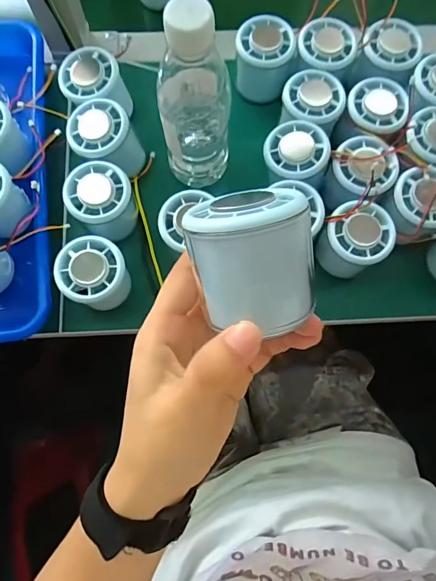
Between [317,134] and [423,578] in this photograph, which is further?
[317,134]

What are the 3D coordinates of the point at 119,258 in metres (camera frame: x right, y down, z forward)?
(-0.082, -0.027, 0.340)

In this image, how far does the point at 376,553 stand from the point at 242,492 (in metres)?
0.147

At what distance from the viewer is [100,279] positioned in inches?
13.24

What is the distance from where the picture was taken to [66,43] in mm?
419

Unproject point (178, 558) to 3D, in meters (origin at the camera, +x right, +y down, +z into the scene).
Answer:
(-0.039, 0.262, 0.399)

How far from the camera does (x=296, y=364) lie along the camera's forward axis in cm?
55.9

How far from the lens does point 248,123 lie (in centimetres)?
45.4

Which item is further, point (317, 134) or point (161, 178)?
point (161, 178)

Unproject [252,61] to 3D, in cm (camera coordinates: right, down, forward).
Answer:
(3.3, -22.0, 39.2)

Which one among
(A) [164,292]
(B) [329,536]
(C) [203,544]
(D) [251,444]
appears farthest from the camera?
(D) [251,444]

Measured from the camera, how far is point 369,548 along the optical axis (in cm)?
34.8

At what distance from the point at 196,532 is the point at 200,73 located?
1.396 ft

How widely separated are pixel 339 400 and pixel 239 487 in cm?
16.8

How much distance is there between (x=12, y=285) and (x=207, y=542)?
1.035 ft

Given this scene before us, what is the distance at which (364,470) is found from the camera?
1.456 feet

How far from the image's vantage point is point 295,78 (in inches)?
15.12

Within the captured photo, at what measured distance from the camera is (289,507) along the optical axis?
0.393 meters

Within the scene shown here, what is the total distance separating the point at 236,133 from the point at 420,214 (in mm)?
215

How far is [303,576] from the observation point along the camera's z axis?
0.301 meters

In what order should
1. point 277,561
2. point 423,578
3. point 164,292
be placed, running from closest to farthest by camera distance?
point 164,292 → point 423,578 → point 277,561

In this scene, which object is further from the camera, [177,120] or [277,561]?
[177,120]

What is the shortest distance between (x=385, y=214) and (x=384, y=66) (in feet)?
0.516
